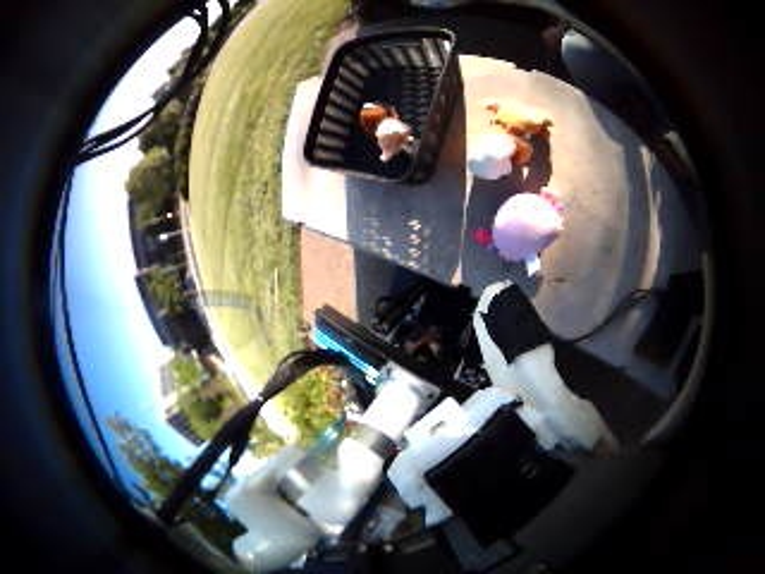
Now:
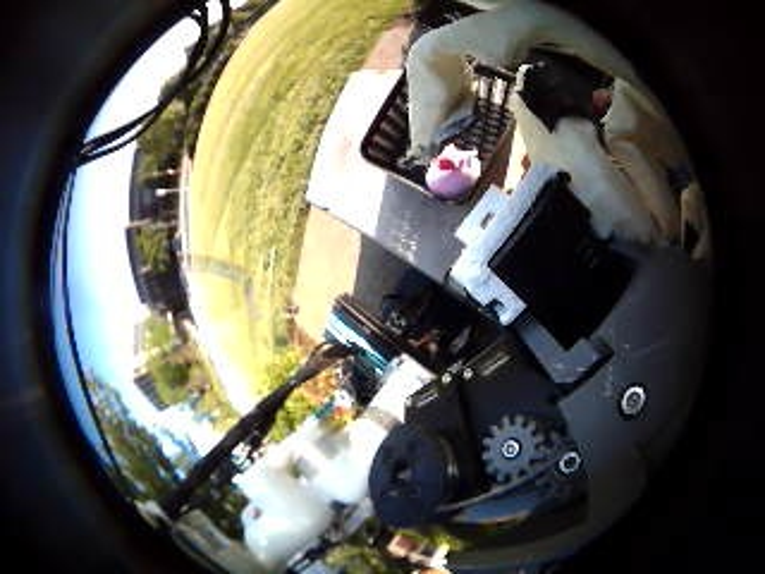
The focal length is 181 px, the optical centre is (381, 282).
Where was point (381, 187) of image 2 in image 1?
[343, 189]
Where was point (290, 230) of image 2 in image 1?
[287, 251]
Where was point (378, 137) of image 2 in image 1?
[323, 138]
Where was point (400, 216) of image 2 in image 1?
[366, 213]
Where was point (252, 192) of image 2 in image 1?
[246, 221]
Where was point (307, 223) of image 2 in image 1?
[301, 241]
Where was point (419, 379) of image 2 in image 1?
[413, 388]
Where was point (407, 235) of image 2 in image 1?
[378, 231]
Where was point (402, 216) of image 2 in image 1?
[369, 213]
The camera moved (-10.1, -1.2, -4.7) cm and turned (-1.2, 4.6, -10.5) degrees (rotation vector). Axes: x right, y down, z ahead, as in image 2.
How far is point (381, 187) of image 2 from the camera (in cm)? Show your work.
Same point in image 1: (343, 189)
Lens distortion: too large to triangulate
Depth: about 53.6 cm
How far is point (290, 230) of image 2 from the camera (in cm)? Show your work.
Same point in image 1: (287, 251)
Lens distortion: too large to triangulate
Depth: about 164.0 cm
